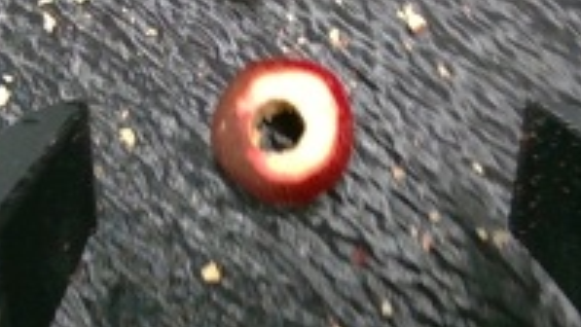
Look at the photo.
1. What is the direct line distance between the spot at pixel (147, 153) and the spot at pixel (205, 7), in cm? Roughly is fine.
4 cm
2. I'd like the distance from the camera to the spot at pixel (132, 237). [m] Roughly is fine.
0.14 m
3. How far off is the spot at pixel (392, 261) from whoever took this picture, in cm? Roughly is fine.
13 cm
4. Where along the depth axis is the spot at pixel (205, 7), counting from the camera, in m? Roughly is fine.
0.14 m
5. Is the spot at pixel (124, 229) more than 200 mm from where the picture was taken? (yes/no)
No
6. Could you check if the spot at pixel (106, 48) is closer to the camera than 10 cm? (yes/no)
No
